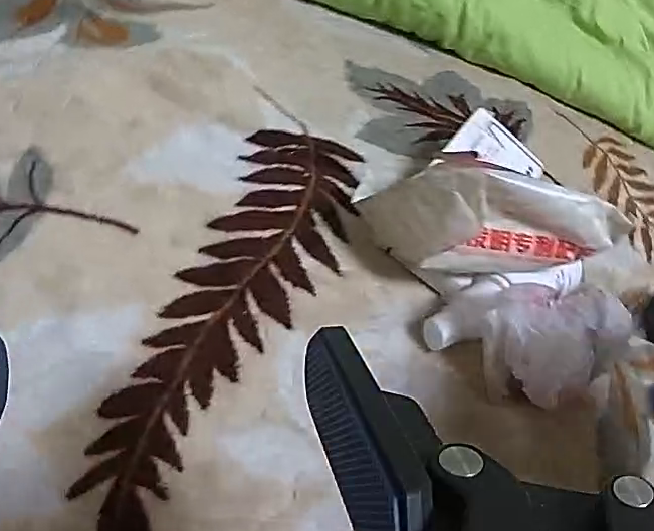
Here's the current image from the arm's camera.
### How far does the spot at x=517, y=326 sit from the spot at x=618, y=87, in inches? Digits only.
13.9

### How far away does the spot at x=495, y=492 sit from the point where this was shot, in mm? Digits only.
82

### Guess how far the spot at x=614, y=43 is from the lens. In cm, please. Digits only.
50.2

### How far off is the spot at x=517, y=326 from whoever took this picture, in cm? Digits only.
23.4

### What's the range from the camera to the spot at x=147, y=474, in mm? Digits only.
171

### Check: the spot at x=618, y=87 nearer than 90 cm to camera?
Yes

